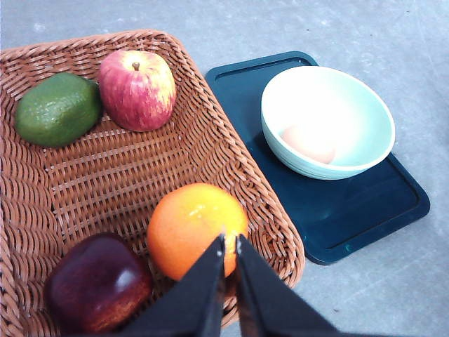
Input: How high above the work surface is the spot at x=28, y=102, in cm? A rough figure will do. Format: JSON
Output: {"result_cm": 7}
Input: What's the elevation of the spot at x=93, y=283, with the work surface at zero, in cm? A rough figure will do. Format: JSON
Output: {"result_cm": 7}
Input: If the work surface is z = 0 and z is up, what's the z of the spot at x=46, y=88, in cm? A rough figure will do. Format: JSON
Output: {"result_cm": 7}
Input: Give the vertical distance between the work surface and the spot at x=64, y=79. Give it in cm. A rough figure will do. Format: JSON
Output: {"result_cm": 7}
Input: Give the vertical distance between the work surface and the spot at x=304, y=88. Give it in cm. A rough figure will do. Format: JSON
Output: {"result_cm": 4}
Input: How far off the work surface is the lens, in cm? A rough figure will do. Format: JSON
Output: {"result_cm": 29}
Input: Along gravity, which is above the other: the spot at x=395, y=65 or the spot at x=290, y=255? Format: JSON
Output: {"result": "spot at x=290, y=255"}
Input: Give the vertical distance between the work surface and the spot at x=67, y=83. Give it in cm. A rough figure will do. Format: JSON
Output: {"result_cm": 7}
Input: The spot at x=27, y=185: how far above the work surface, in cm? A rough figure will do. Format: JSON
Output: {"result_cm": 4}
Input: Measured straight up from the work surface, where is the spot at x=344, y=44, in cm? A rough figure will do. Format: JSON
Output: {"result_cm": 0}
